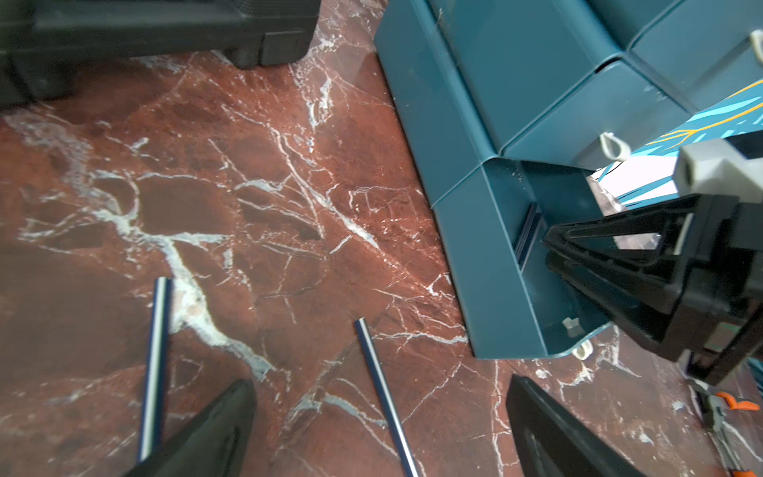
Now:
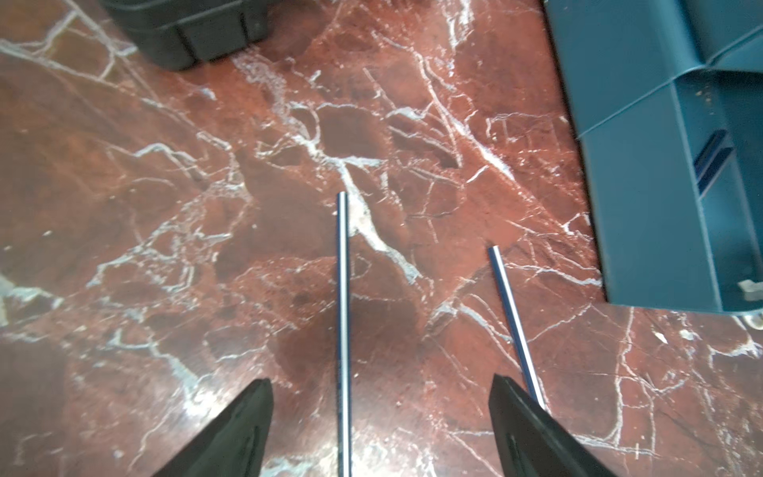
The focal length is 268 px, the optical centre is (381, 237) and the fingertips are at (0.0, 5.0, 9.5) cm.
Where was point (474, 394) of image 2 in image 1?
out of view
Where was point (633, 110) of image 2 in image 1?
[462, 186]
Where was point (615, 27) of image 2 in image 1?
[440, 122]
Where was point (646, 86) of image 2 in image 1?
[467, 168]
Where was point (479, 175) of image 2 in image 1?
[342, 245]
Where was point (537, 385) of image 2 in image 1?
[417, 472]
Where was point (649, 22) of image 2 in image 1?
[459, 121]
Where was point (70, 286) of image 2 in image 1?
out of view
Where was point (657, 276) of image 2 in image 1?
[502, 328]
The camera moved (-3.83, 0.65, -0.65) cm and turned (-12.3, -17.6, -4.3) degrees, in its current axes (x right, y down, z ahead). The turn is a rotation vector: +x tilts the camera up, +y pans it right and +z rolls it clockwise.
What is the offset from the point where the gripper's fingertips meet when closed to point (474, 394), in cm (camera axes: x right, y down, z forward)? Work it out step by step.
In image 1: out of view, so can't triangulate
Depth ≈ 16.5 cm
Right of the camera ≈ 5.8 cm
Down from the camera ≈ 9.1 cm
Offset = (right, down, depth) - fingertips = (5.8, 9.1, 16.5) - (0.0, 5.0, 9.5) = (5.8, 4.1, 7.0) cm
Is that point where the fingertips would close? no
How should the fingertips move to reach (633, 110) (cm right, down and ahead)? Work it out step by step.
In image 1: (462, 186)
Lens distortion: small
Corrected for the turn = (462, 186) rotated by (12.3, 17.6, 4.3) degrees = (583, 119)
Shift in x = 583 - 633 = -50 px
Pixels from centre = 583 - 381 = 202 px
Depth = (focal length * move right - pixels from centre * move ahead) / shift = (268 * (-3.83) - 202 * (-0.65)) / (-50) = (-1026.44 - (-131.3)) / (-50) = -895.14 / (-50) = 17.9 cm
Right of the camera ≈ 16.9 cm
Down from the camera ≈ -8.0 cm
Offset = (right, down, depth) - fingertips = (16.9, -8.0, 17.9) - (0.0, 5.0, 9.5) = (16.9, -13.0, 8.4) cm
Is that point where the fingertips would close? no
